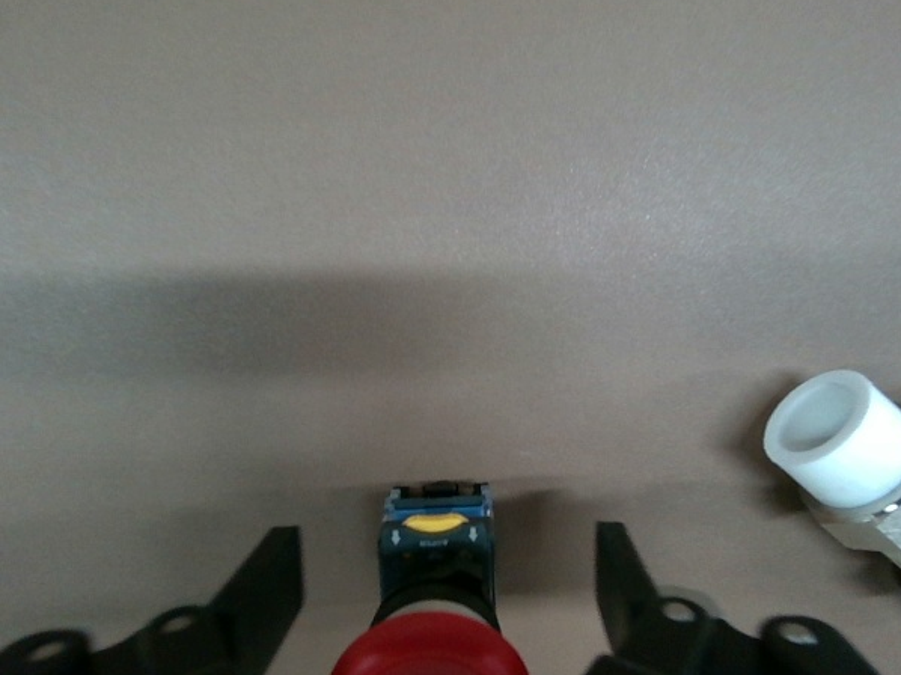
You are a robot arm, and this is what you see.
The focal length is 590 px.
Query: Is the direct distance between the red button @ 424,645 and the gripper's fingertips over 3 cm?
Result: Yes.
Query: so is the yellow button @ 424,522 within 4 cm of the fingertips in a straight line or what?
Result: Yes.
